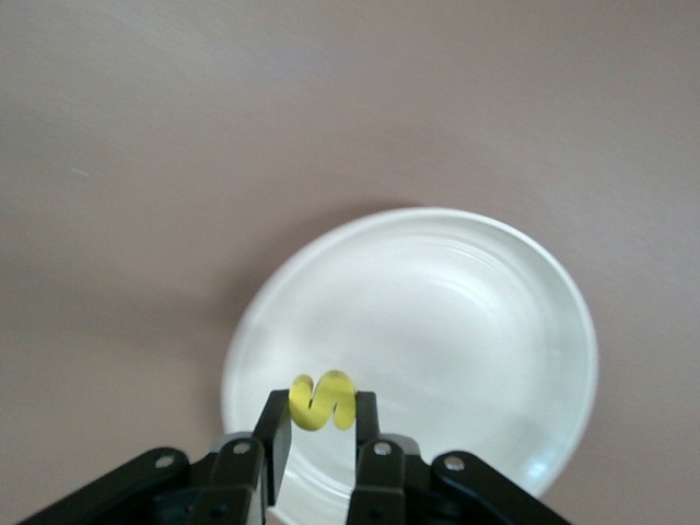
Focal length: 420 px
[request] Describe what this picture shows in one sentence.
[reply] A black two-fingered gripper holds a small wavy yellow object over a round white plate.
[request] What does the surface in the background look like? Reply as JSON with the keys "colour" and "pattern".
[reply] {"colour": "greyish beige", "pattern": "plain"}
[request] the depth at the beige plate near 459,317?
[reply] Approximately 0.236 meters.
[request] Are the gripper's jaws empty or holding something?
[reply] The jaws are holding something.
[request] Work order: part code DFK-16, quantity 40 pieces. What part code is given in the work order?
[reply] DFK-16
